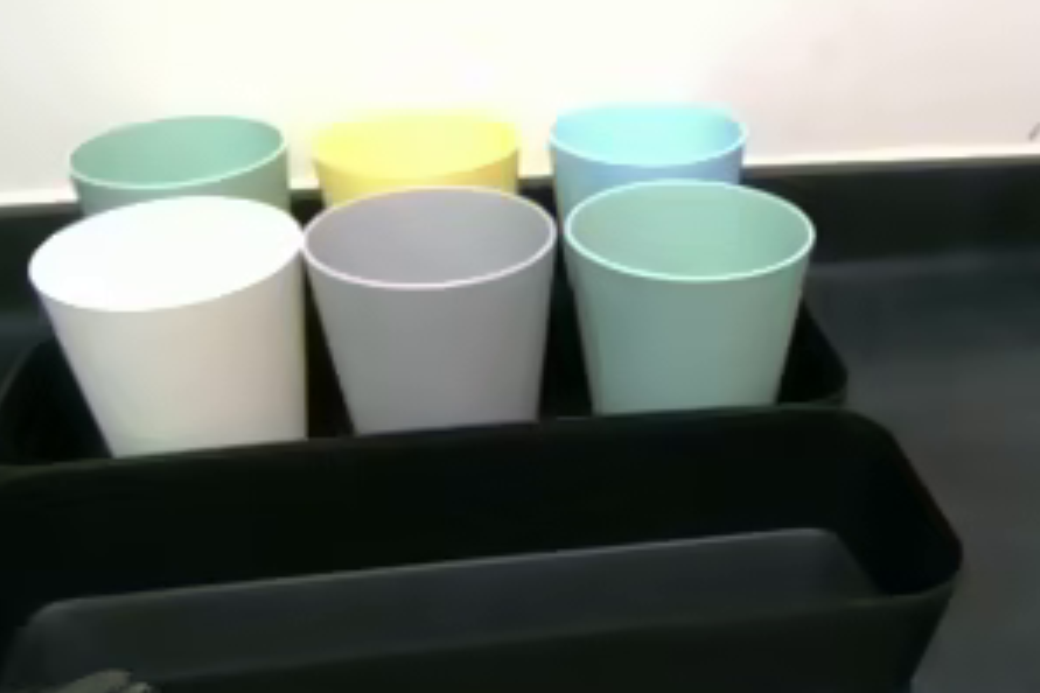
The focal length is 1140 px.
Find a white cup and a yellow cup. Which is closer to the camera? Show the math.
White cup: at (166, 271), depth ≈ 36.7 cm
Yellow cup: at (414, 148), depth ≈ 46.9 cm
Depths: 36.7 < 46.9
Closer: white cup
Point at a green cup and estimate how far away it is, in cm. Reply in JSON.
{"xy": [688, 246], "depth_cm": 40.5}
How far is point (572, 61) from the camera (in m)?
0.482
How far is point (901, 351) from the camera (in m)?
0.501
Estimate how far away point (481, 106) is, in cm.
48.7
